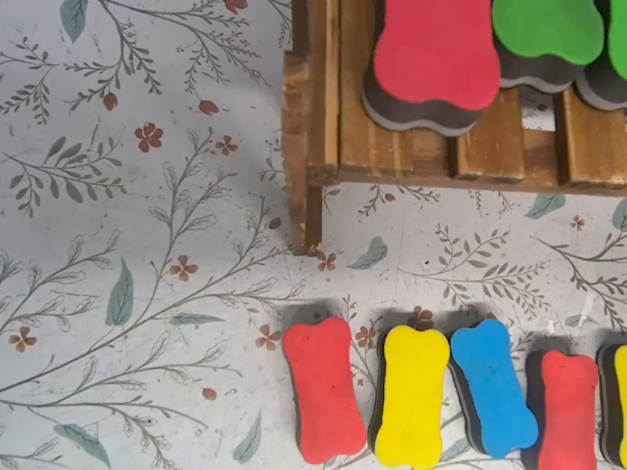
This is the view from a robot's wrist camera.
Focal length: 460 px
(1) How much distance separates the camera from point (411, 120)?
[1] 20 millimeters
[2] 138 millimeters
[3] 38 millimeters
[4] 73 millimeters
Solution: [2] 138 millimeters
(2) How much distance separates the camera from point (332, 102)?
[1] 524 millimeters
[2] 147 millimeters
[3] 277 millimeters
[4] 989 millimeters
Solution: [2] 147 millimeters
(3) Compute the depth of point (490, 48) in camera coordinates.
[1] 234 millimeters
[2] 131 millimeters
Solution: [2] 131 millimeters
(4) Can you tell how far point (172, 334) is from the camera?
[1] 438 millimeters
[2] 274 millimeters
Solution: [2] 274 millimeters
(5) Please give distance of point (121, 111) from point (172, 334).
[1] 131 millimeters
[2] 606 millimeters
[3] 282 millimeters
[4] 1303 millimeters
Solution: [1] 131 millimeters
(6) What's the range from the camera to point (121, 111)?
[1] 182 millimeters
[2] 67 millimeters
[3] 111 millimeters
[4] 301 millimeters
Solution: [4] 301 millimeters
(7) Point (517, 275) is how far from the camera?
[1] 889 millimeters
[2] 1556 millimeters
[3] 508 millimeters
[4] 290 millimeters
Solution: [4] 290 millimeters
